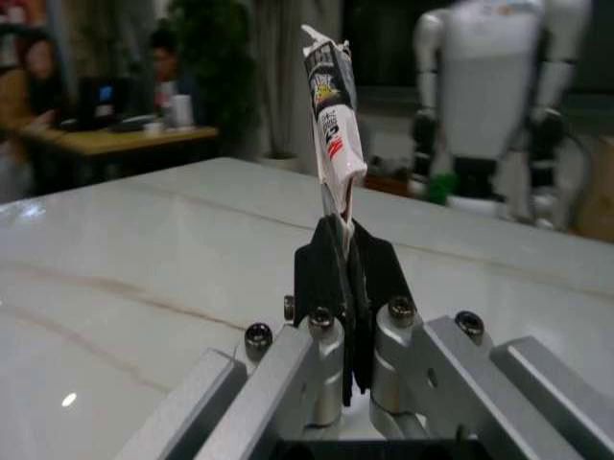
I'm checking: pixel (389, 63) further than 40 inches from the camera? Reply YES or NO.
YES

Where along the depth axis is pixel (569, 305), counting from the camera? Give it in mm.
Maybe 410 millimeters.

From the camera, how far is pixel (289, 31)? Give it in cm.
It's 254.2 centimeters away.

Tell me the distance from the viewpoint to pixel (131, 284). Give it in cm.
I'd say 42.9 centimeters.

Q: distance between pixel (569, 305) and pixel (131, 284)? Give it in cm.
Just about 59.9 centimeters.

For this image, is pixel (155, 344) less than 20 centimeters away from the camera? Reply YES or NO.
NO

